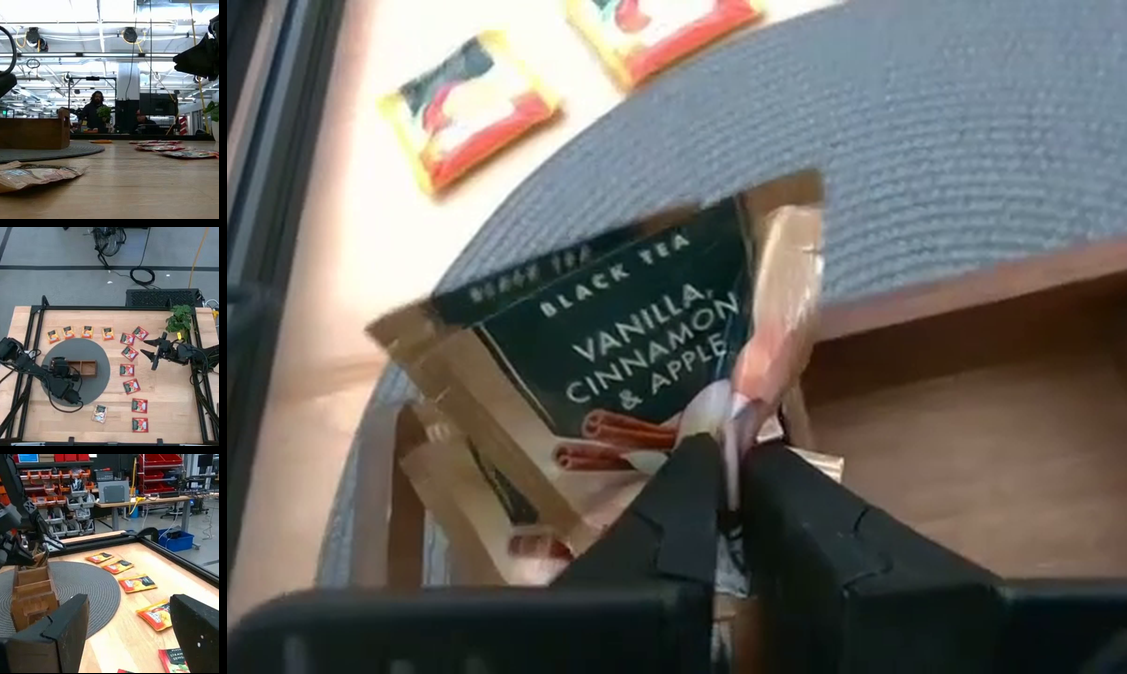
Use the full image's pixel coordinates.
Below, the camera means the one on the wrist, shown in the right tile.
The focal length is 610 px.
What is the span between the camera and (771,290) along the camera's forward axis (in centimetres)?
9.9

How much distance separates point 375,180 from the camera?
10.03 inches

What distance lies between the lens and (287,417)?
0.701 ft

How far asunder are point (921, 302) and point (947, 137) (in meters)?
0.097

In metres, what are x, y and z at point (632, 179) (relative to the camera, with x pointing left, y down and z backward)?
(0.016, -0.057, -0.219)

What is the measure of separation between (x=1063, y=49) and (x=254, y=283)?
0.975 feet

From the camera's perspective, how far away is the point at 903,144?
198 mm

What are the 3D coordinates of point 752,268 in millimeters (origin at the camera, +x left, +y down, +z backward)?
(-13, -11, -103)

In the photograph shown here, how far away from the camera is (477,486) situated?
123mm

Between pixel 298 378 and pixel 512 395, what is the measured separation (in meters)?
0.152

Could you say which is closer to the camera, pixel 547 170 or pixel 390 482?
pixel 390 482

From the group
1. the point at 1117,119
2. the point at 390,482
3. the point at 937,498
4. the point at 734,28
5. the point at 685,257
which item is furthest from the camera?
the point at 734,28

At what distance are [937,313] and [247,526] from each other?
0.222 meters

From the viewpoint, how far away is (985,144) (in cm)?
19.1

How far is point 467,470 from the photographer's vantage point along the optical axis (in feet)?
0.406

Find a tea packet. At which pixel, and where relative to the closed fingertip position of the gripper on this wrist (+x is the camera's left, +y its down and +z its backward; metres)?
[621, 338], offset (0.018, -0.020, 0.001)

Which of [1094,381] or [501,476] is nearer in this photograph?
[501,476]

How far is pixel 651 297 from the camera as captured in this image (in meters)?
0.106

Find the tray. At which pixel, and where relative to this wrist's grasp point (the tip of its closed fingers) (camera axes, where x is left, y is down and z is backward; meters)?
(1035, 412), offset (-0.078, -0.002, -0.037)
